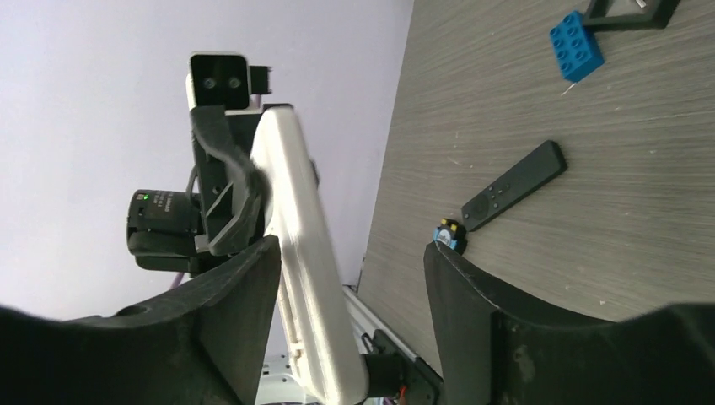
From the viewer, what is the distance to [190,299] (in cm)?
8.1

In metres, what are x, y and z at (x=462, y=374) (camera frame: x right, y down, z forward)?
(0.027, 0.046, 0.097)

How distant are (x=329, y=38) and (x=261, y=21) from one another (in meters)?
0.142

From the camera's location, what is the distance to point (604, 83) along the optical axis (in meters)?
0.339

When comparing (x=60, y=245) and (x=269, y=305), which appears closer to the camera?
(x=269, y=305)

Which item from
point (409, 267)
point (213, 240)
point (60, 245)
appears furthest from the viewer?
point (60, 245)

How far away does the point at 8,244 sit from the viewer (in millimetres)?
626

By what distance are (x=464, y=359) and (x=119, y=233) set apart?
0.760 metres

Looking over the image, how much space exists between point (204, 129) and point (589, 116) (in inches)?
13.48

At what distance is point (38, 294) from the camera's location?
0.651 meters

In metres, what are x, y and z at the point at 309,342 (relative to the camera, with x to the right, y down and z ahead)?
(-0.021, 0.058, 0.151)

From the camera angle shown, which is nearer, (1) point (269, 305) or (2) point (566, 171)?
(1) point (269, 305)

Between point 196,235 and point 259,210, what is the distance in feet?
0.475

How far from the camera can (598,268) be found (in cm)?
31.7

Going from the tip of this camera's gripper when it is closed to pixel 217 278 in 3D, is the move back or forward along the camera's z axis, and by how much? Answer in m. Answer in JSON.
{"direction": "back", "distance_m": 0.053}

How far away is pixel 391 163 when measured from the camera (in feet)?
2.414

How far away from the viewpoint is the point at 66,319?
0.671 metres

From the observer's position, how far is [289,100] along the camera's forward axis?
2.512 feet

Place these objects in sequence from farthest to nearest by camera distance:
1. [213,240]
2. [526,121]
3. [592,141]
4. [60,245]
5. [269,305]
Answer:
[60,245], [526,121], [592,141], [213,240], [269,305]

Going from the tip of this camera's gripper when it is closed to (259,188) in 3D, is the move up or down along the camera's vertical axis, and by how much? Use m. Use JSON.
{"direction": "up", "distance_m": 0.024}

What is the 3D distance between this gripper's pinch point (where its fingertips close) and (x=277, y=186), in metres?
0.043

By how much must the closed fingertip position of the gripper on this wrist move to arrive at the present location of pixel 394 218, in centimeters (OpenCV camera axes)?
(6.8, 1.0, 54.0)

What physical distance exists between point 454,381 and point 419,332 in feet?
1.558

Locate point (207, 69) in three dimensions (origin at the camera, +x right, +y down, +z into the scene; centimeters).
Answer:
(-11.2, -9.9, 26.7)

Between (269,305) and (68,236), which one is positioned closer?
(269,305)

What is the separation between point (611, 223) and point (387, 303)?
419 mm

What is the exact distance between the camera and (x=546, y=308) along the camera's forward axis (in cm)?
7.8
